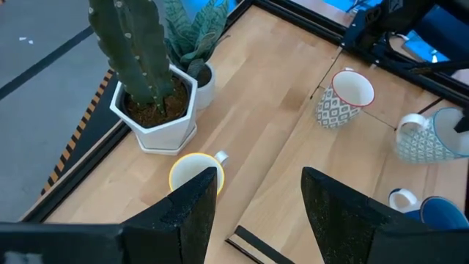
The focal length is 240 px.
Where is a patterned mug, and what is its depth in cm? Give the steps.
Pixel: (430, 143)
Edge pixels: (428, 117), (435, 162)
Size in pixels = sqrt((435 - 428)^2 + (162 - 117)^2) = 46 px
Actual size: about 8.8 cm
Distance from the camera = focal length * actual size / size in pixels = 240 * 8.8 / 46 = 45.9 cm
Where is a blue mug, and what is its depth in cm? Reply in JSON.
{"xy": [435, 211], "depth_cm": 42.0}
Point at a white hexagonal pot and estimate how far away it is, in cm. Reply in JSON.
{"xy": [165, 138], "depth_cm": 42.9}
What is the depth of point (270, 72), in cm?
64.3
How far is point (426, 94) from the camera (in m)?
0.687
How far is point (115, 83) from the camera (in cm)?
159.6
